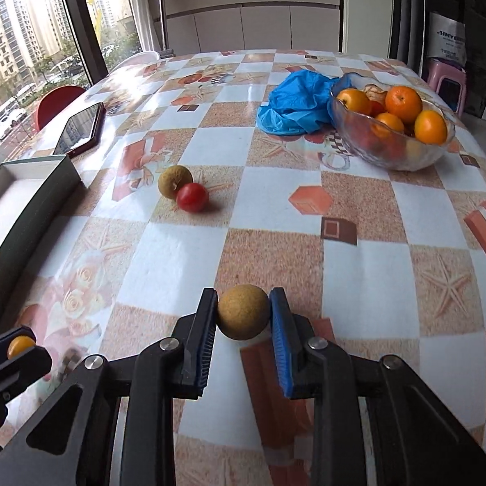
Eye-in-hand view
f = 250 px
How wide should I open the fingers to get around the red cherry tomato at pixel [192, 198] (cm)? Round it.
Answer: 2 cm
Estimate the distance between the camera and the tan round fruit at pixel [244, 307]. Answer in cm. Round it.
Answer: 10 cm
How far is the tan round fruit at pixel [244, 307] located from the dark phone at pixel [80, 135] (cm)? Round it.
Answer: 34 cm
